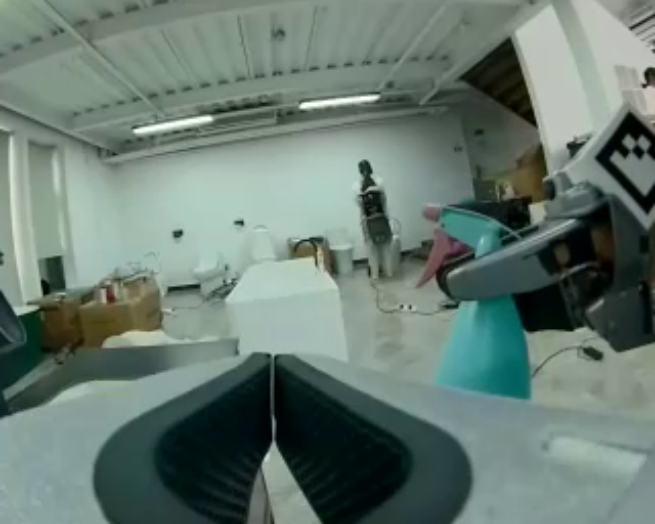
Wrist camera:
Input: Can you tell how far pixel (269, 244) is from the camera?
1. 2.32 m
2. 4.95 m
Output: 2.
Input: What's the camera depth reading for pixel (160, 3)?
1. 1.01 m
2. 4.68 m
3. 2.81 m
4. 1.69 m
Output: 4.
Input: Estimate how far pixel (269, 244) lies from pixel (252, 175) in the physical scene.
1. 2.02 m
2. 0.68 m
3. 1.18 m
4. 3.48 m
Output: 3.
Input: Find the depth of pixel (369, 281).
1. 2.22 m
2. 1.13 m
3. 4.38 m
Output: 3.
Input: Which has the lower depth value, pixel (50, 189) or pixel (512, 74)?
1. pixel (50, 189)
2. pixel (512, 74)
Output: 1.
Input: Guess how far pixel (56, 183) is from the lens.
1. 3.26 m
2. 1.88 m
Output: 1.
